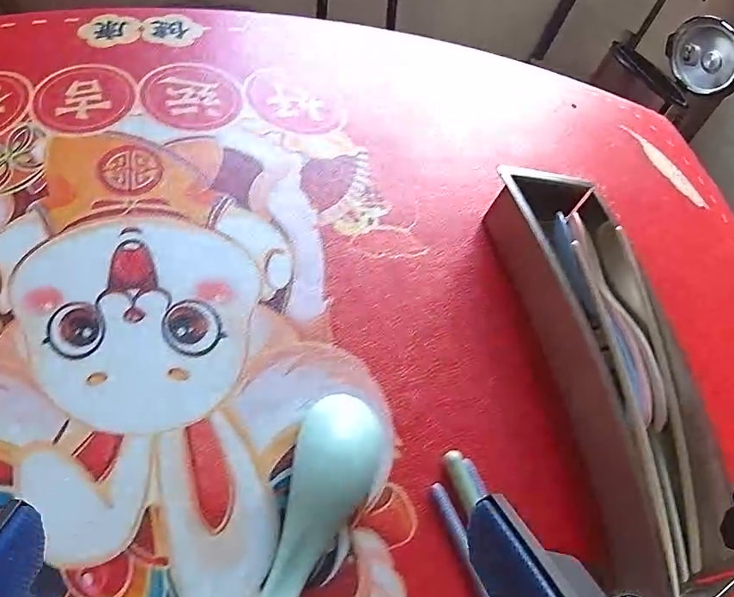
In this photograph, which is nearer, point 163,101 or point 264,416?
point 264,416

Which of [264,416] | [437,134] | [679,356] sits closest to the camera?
[264,416]

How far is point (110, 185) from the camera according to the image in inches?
10.21

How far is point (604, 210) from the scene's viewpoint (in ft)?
1.14

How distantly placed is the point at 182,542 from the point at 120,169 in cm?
20.3

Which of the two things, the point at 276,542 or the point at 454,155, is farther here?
the point at 454,155

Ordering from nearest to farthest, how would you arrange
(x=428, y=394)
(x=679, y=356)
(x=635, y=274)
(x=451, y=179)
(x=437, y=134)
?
1. (x=428, y=394)
2. (x=679, y=356)
3. (x=635, y=274)
4. (x=451, y=179)
5. (x=437, y=134)

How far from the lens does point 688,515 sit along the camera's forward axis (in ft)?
0.88

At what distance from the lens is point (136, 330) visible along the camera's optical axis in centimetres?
22.0

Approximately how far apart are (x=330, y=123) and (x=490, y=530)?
0.30 metres

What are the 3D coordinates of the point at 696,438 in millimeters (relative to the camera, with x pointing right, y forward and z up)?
(211, 275, -77)

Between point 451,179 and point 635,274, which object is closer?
point 635,274

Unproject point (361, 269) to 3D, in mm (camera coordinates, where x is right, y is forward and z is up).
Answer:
(-3, 285, 16)

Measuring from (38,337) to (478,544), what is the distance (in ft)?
0.65

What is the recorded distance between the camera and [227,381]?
222mm

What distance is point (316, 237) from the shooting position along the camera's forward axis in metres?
0.29

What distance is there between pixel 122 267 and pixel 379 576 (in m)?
0.18

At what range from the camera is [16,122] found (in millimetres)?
264

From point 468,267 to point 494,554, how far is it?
0.23 metres

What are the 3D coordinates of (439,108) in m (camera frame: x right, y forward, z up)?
(0.065, 0.415, 0.155)

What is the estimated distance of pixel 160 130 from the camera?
0.29 metres

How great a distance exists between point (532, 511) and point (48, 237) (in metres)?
0.28

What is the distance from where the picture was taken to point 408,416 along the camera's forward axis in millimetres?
245
